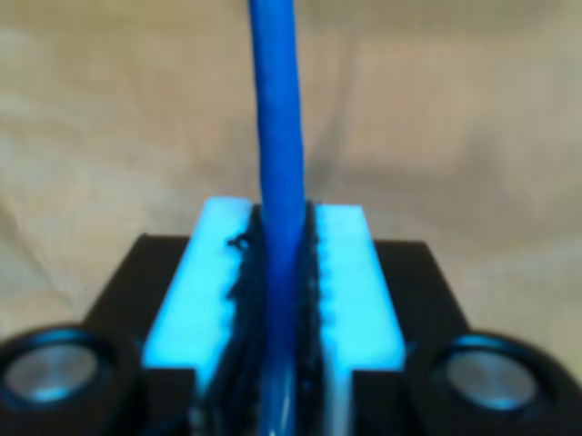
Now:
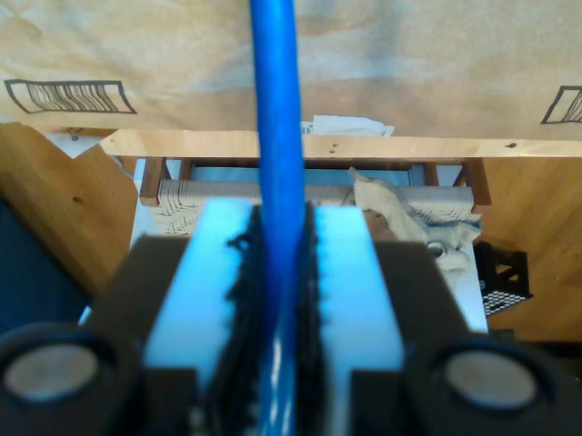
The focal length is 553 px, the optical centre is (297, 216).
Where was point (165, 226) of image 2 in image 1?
hidden
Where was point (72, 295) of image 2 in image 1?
out of view
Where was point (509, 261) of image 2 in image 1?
out of view
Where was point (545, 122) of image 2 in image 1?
out of view
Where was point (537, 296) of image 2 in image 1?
out of view
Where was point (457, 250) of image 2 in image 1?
out of view
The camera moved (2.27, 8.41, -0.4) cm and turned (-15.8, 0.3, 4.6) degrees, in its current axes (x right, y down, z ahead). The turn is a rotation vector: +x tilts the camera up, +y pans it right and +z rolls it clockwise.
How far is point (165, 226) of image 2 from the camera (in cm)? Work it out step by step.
Same point in image 1: hidden, so can't triangulate
Estimated depth ≈ 163.8 cm
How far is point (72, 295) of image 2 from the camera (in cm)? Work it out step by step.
Same point in image 1: out of view, so can't triangulate
Estimated depth ≈ 292.7 cm
